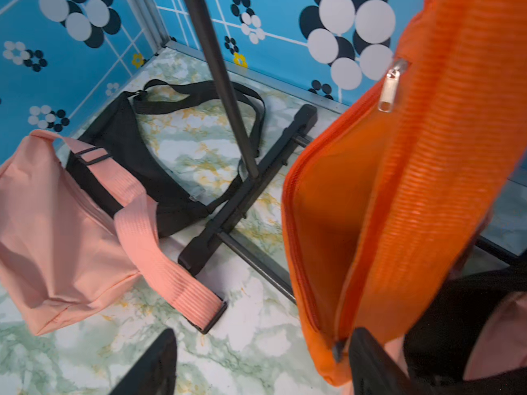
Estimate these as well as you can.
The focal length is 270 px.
end effector to the salmon-pink woven strap seen at x=191, y=298 axial ... 6.3 inches
end effector to the orange fabric bag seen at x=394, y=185 axial ... 0.7 inches
lateral move to align with the salmon-pink woven strap seen at x=191, y=298 ... Left 3.0 inches
the orange fabric bag left/right from fingers ... Right 1.7 inches
the orange fabric bag vert. offset from the tool axis, wrist cam ... Up 1.9 inches
